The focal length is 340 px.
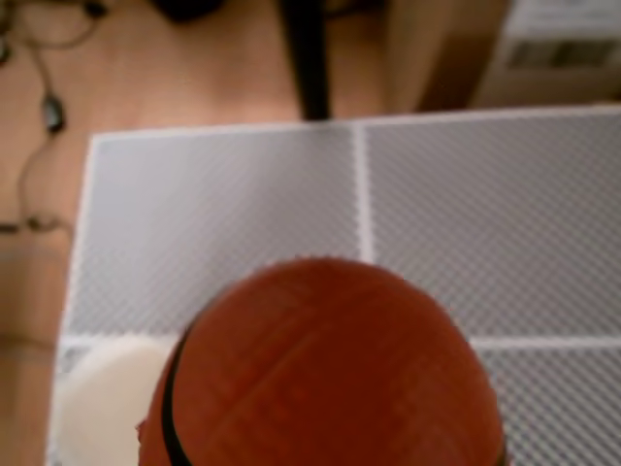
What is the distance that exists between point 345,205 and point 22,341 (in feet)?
3.08

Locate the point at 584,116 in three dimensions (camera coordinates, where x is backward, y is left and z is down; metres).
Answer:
(-0.331, -0.274, -0.121)

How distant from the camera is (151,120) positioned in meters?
0.94

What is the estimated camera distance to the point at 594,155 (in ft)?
1.04

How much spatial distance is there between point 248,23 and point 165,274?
0.97 m

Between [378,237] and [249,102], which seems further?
[249,102]

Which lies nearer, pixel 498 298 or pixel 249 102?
pixel 498 298

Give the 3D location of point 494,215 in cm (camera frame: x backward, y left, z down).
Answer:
(-30.5, -16.7, -2.0)

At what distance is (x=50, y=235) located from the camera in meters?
0.88

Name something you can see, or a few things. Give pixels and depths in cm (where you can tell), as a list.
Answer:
- basketball [326,374]
- dark furniture leg [306,57]: 25.8 cm

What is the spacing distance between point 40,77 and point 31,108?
109 mm

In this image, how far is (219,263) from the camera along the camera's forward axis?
1.004 feet

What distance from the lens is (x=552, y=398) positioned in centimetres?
26.9

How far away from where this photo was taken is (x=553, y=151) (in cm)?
31.9

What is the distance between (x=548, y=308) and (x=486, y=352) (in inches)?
2.61

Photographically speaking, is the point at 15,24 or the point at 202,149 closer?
the point at 202,149

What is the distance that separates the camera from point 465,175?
31.6cm

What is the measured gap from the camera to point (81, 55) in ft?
3.37
